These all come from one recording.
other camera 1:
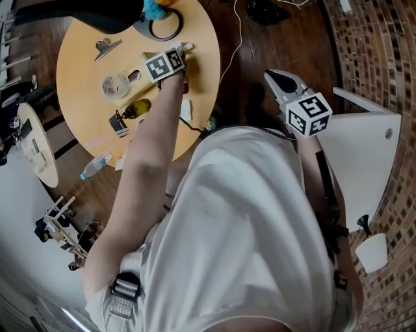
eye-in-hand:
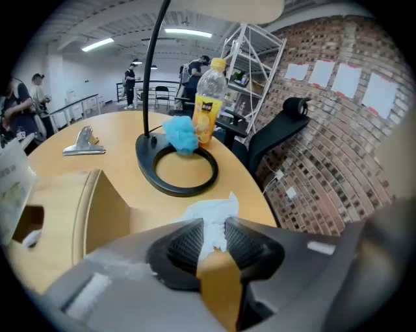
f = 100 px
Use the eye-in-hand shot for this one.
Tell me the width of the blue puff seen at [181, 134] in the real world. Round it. Maybe 0.07 meters.
